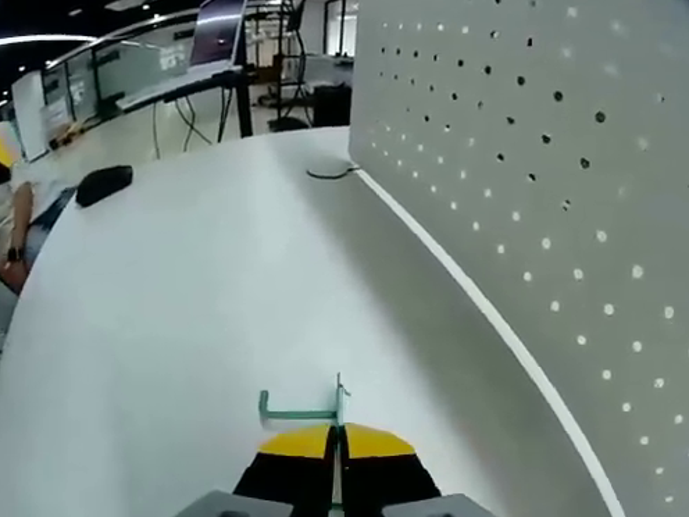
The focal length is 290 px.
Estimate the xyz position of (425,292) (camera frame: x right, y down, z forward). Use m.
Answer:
(0.058, 0.024, 0.204)

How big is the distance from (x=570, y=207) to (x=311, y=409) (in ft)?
0.558

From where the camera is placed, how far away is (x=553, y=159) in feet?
0.387

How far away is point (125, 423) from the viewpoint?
0.112m

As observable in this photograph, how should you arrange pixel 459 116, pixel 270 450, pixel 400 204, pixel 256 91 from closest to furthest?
pixel 270 450 → pixel 459 116 → pixel 400 204 → pixel 256 91

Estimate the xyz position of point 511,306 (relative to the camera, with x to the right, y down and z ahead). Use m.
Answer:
(0.110, 0.029, 0.168)

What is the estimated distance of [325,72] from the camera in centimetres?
390.5

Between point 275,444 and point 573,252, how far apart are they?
16.1 cm

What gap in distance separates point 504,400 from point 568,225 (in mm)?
106

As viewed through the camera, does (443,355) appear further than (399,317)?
No

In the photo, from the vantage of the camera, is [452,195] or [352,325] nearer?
[352,325]

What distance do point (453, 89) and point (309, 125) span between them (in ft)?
10.361

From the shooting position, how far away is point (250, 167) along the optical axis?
35.3cm

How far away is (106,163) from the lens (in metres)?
2.627

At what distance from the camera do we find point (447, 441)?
12.4cm

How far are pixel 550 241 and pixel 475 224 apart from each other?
6.2 centimetres

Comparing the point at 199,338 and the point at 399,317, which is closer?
the point at 199,338

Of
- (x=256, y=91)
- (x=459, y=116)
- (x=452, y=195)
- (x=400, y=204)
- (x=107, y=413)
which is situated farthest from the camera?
(x=256, y=91)

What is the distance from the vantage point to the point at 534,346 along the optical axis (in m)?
0.152

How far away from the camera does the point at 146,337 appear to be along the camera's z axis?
158mm

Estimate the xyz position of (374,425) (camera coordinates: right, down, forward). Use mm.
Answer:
(16, 84, 131)

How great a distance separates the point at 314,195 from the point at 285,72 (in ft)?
15.696

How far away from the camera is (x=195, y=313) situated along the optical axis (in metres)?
0.177
